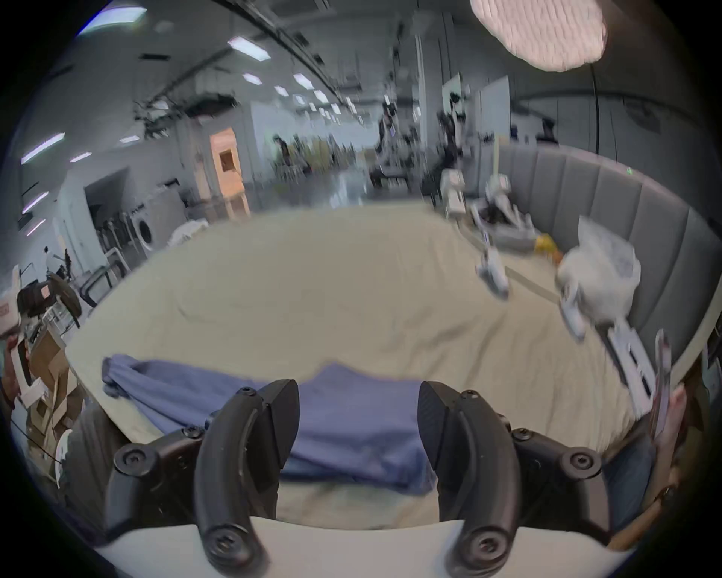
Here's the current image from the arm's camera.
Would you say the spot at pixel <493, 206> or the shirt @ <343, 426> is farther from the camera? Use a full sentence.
In terms of distance to the camera, between the spot at pixel <493, 206> and the shirt @ <343, 426> the larger belongs to the spot at pixel <493, 206>.
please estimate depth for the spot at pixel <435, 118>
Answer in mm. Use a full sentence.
From the viewpoint of this photo, the spot at pixel <435, 118> is 4026 millimetres away.
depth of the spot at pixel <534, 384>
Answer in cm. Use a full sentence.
Along the camera's viewing axis, the spot at pixel <534, 384> is 23.3 centimetres out.
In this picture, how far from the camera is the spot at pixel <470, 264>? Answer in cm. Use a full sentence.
The spot at pixel <470, 264> has a depth from the camera of 50.2 centimetres.
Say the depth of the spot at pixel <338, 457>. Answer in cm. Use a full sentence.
The spot at pixel <338, 457> appears at a camera distance of 19.6 centimetres.
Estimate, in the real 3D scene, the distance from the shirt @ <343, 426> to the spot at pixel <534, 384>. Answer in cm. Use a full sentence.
In the real scene, the shirt @ <343, 426> and the spot at pixel <534, 384> are separated by 28.7 centimetres, point to point.
